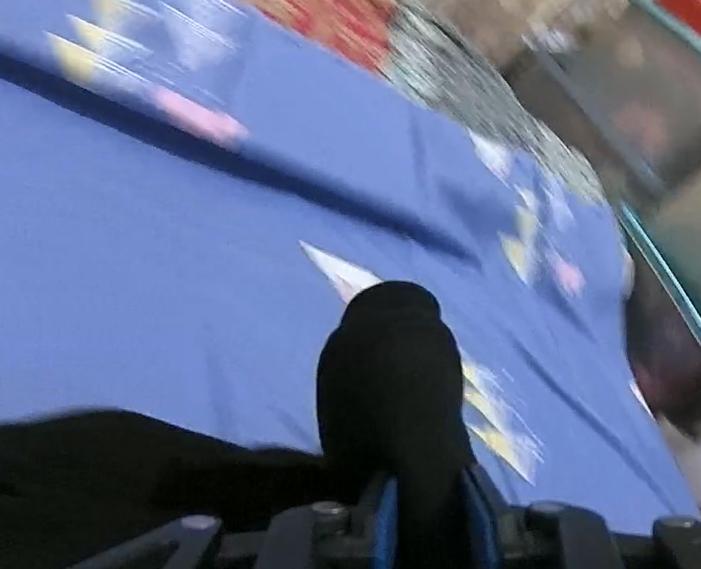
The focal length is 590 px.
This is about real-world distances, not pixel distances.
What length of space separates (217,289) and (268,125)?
0.20 m

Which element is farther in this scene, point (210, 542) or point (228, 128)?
point (228, 128)

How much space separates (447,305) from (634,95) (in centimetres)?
90.6

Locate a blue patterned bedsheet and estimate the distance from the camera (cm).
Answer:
(26,208), 35.5 cm

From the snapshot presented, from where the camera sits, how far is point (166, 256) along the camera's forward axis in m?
0.42

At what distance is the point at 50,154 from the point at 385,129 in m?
0.38

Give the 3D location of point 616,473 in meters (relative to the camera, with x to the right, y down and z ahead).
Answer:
(0.298, 0.213, 0.592)

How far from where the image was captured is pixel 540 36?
140.4 cm

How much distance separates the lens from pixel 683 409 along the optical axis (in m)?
0.88

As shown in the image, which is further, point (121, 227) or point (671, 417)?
point (671, 417)

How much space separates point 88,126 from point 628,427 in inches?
27.88

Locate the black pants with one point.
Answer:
(106, 487)

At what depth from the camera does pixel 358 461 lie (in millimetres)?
144

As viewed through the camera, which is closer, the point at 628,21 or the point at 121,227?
the point at 121,227

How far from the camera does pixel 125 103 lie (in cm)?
46.8

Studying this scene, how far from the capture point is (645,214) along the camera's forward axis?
3.349ft

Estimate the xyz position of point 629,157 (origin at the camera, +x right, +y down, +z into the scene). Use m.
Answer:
(0.564, -0.275, 1.101)

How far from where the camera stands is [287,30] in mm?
601

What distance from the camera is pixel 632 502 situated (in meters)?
0.57
